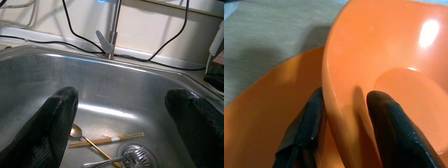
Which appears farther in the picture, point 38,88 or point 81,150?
point 38,88

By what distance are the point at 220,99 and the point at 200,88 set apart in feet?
0.186

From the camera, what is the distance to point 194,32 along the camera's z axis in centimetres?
52.3

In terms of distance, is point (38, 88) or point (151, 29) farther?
point (151, 29)

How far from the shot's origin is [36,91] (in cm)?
43.5

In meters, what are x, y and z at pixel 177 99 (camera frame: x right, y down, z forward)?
(0.039, 0.011, 0.085)

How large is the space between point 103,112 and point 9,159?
45.4 cm

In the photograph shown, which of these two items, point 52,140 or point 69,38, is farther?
point 69,38

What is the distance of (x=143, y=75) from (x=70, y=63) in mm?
237

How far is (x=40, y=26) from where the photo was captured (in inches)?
20.57

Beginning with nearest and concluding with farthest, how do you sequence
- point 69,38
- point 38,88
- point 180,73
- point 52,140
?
point 52,140
point 38,88
point 180,73
point 69,38

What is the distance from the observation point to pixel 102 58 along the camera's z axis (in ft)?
1.564

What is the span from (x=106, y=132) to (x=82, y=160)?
111 millimetres

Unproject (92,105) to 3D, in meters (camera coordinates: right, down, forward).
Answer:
(-0.069, 0.086, 0.500)

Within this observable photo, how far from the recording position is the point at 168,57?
1.837 feet

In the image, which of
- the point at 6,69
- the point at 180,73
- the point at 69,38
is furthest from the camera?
the point at 69,38

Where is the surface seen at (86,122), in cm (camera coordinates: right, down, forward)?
(-8.1, 13.1, 44.8)

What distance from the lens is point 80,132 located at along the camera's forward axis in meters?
0.401

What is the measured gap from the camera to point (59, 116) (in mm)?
68

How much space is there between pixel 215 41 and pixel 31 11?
0.618m

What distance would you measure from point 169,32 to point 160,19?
60mm

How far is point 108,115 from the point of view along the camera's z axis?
0.493 meters

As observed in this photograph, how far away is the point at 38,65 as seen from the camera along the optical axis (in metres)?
0.418
